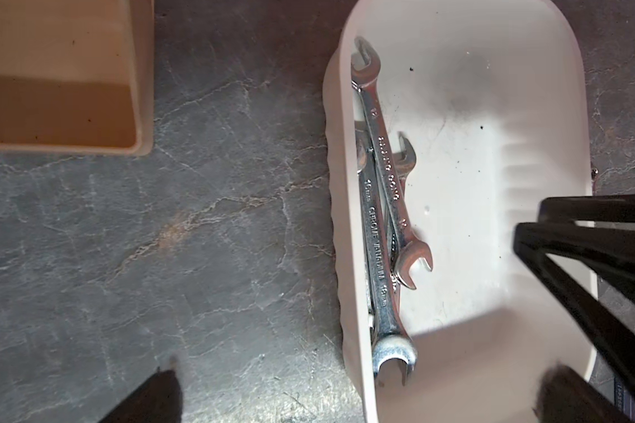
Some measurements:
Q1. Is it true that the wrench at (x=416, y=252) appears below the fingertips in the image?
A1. No

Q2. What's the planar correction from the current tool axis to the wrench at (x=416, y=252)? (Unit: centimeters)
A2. 3.6cm to the right, then 6.8cm down

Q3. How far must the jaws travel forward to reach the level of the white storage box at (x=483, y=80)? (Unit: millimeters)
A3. 223mm

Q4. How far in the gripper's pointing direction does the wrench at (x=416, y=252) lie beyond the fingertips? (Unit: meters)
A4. 0.139m

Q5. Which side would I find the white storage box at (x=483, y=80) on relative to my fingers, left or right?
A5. Right

